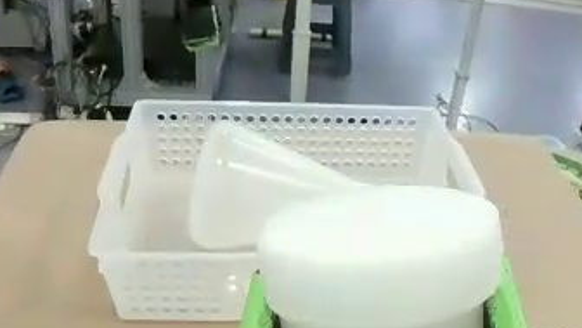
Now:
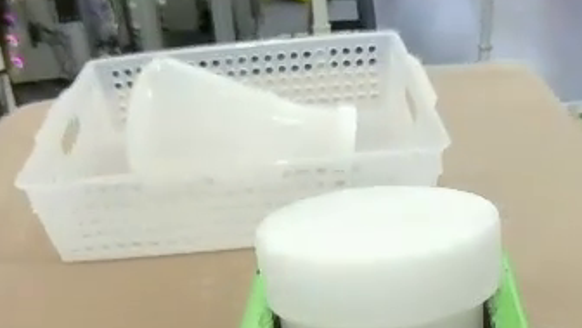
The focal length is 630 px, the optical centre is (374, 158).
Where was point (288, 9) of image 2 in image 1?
[260, 1]
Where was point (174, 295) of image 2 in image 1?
out of view
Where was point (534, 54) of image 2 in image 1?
[500, 78]
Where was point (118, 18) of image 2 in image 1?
out of view
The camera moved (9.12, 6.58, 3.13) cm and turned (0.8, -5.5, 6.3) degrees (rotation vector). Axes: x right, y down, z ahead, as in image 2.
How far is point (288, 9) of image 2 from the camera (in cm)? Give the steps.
In image 1: (260, 1)
Lens distortion: small
Without the rotation = (260, 1) rotated by (-0.8, 5.5, -6.3) degrees = (306, 22)
Shift in x = 306 - 288 = 18 px
Pixels from centre = 306 - 374 = -68 px
Depth = (focal length * move right - pixels from centre * move ahead) / shift = (630 * 9.12 - (-68) * 3.13) / 18 = (5745.6 - (-212.84)) / 18 = 5958.44 / 18 = 331.0 cm
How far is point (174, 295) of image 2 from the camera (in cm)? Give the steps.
In image 1: out of view, so can't triangulate
Estimated depth ≈ 38.6 cm
